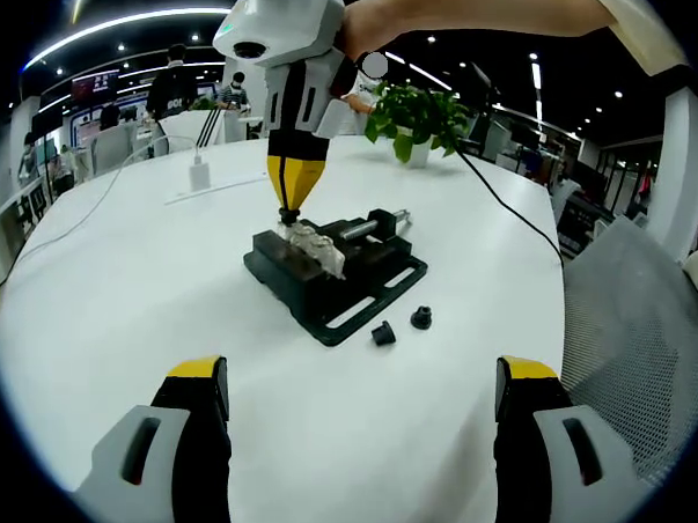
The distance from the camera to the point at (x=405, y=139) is 26.5 inches.
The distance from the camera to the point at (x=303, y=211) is 14.2 inches.
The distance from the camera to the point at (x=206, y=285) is 8.0 inches.
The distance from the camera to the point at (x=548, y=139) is 143.9 inches.
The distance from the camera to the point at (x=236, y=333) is 6.6 inches.
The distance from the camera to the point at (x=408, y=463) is 4.1 inches.
